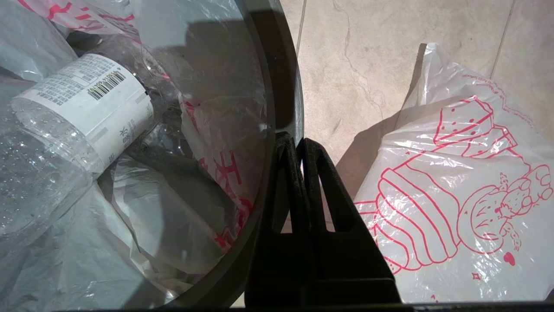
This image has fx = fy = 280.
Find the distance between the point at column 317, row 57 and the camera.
I'd say 378 mm.
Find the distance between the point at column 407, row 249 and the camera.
I'd say 341 mm.
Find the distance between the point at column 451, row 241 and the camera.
I'd say 357 mm.
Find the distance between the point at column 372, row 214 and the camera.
I'd say 328 mm.
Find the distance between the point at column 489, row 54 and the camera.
I'd say 402 mm.
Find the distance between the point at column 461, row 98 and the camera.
I'd say 343 mm.
